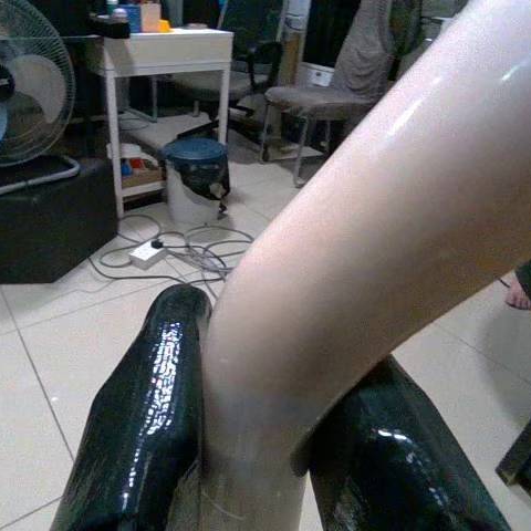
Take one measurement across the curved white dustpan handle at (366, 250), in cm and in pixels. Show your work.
Actual span ~ 2.5 cm
Edges: (301, 191), (438, 316)
Span in pixels = sqrt((438 - 301)**2 + (316 - 191)**2) = 185 px
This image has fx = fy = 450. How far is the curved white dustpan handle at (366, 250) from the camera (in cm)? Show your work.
Distance from the camera = focal length * actual span / span in pixels = 450 * 2.5 / 185 = 6.1 cm
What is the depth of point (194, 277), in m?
1.388
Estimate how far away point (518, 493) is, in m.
0.856
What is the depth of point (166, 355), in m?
0.062
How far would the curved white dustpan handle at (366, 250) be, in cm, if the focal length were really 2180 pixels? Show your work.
Distance from the camera = focal length * actual span / span in pixels = 2180 * 2.5 / 185 = 29.5 cm
